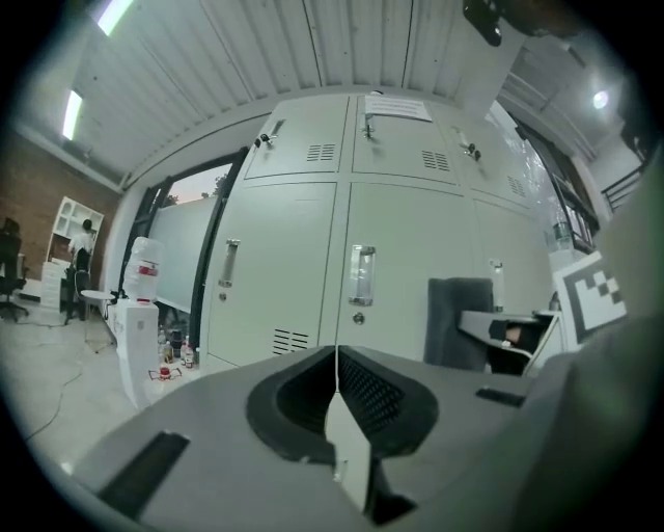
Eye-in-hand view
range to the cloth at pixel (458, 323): 15.9 centimetres
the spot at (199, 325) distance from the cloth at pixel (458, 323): 160.9 centimetres
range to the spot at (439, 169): 30.0 centimetres
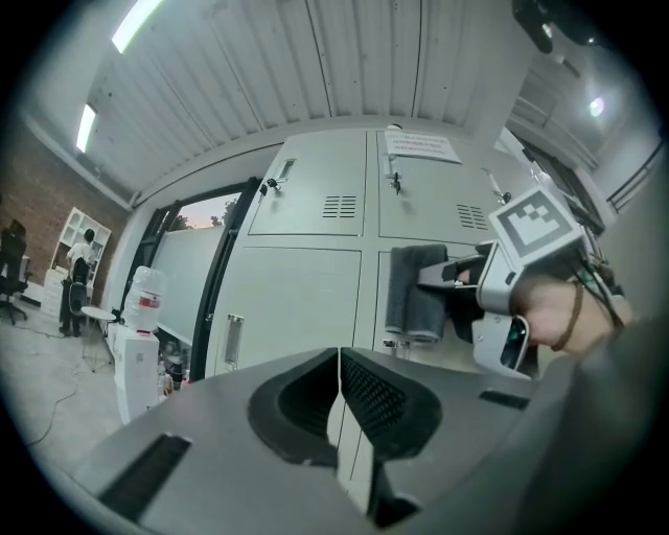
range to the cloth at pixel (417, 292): 20.3 centimetres
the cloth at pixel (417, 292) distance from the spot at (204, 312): 146.0 centimetres
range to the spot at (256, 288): 28.4 centimetres
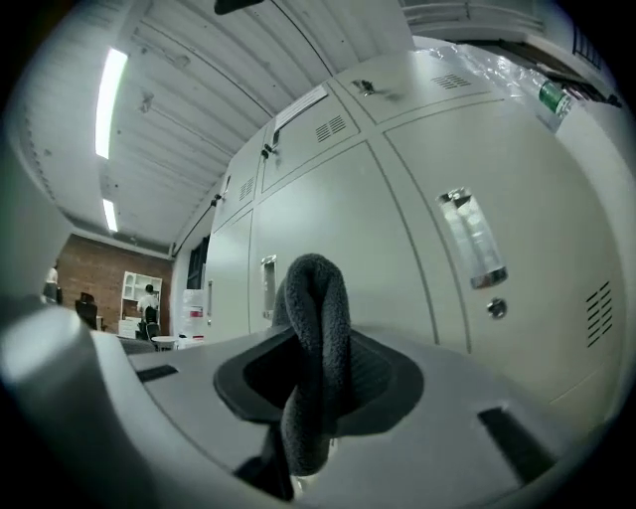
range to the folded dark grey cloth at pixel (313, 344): 8.2 centimetres
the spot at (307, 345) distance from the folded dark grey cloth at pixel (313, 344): 0.4 centimetres
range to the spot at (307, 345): 8.2 centimetres
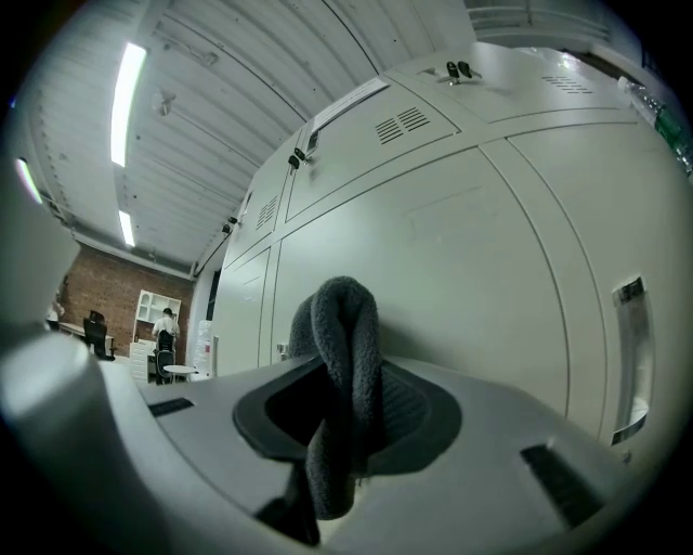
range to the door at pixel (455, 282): 9.4 centimetres
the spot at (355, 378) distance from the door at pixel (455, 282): 8.5 centimetres
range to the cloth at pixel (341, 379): 8.2 centimetres
